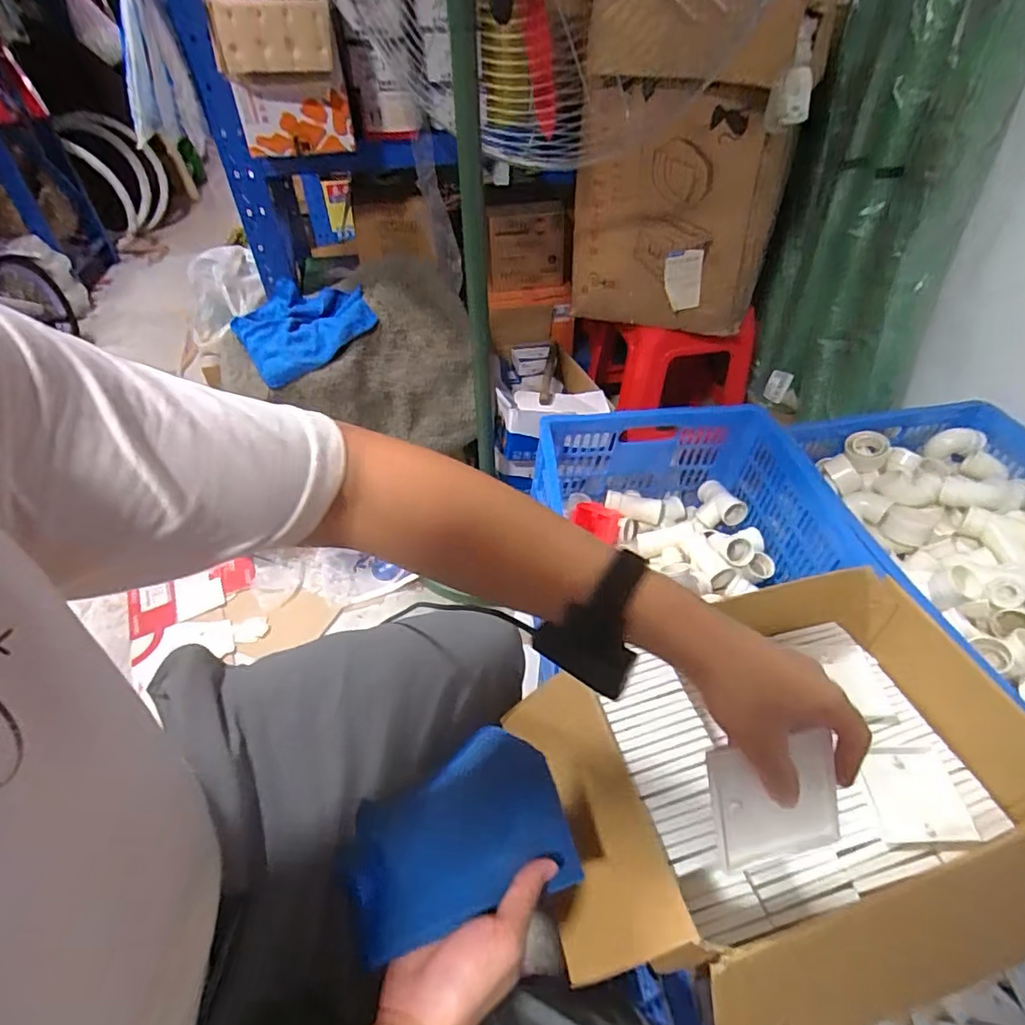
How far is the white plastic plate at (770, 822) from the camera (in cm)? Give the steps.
Endpoints: (712, 810), (836, 787)
Actual size: about 8.3 cm
Apparent size = sqrt((836 - 712)^2 + (810 - 787)^2) = 126 px
Focal length: about 560 px
Depth = focal length * actual size / apparent size = 560 * 8.3 / 126 = 36.9 cm
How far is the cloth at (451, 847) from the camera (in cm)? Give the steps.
Endpoints: (347, 884), (559, 796)
Actual size: about 16.6 cm
Apparent size = sqrt((559 - 347)^2 + (884 - 796)^2) = 230 px
Depth = focal length * actual size / apparent size = 560 * 16.6 / 230 = 40.4 cm
